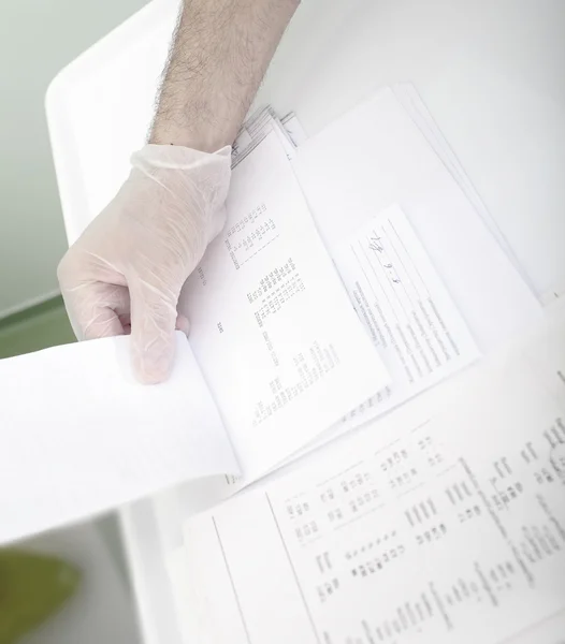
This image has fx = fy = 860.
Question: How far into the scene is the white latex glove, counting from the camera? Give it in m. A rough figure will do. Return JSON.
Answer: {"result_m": 0.62}

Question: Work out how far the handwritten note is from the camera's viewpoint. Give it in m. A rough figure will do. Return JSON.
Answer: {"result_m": 0.58}

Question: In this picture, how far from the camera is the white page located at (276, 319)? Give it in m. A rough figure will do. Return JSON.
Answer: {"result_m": 0.61}

